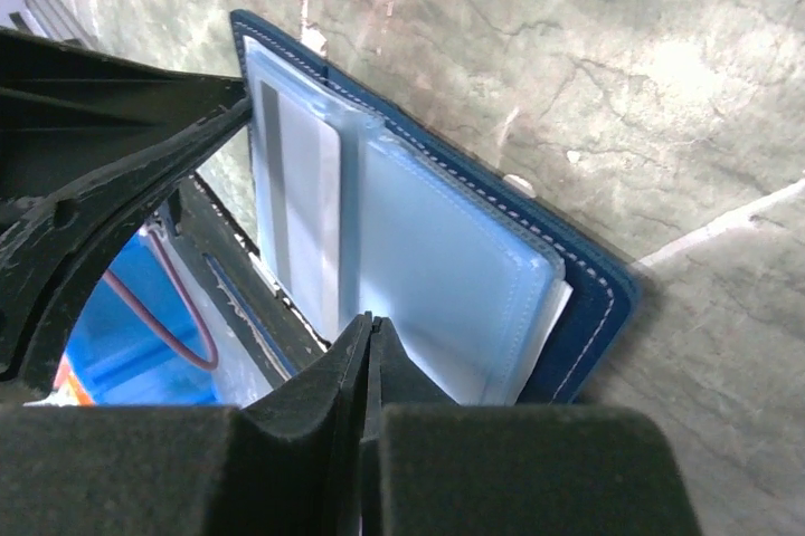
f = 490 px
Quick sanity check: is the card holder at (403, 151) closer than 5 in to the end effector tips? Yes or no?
yes
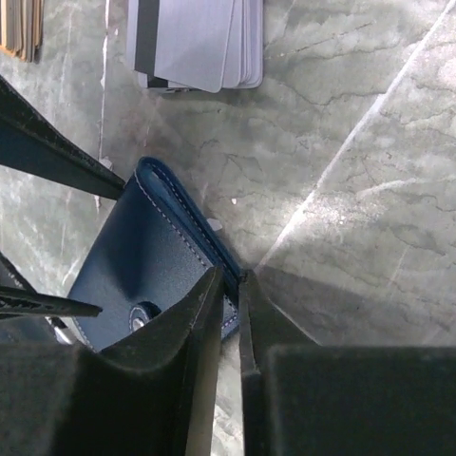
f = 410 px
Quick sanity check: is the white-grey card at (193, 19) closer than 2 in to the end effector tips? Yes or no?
no
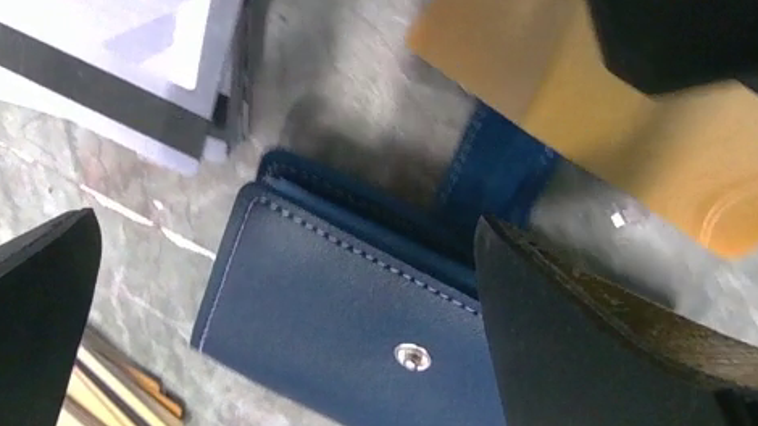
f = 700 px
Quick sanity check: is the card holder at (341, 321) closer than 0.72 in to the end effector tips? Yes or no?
no
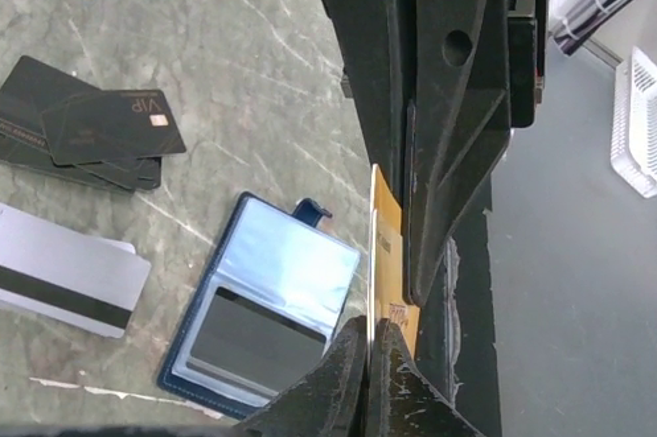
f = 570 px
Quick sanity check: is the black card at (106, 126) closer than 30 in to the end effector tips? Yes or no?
yes
